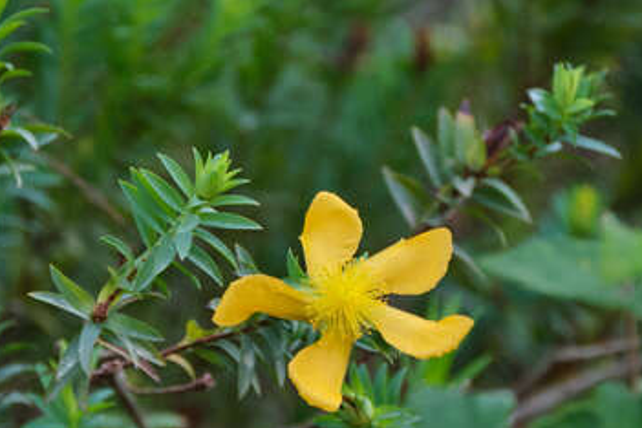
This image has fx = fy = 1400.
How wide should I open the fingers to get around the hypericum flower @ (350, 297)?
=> ~4.8 centimetres
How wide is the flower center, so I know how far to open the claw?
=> ~1.6 centimetres
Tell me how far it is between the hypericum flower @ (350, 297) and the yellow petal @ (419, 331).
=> ~1.6 centimetres
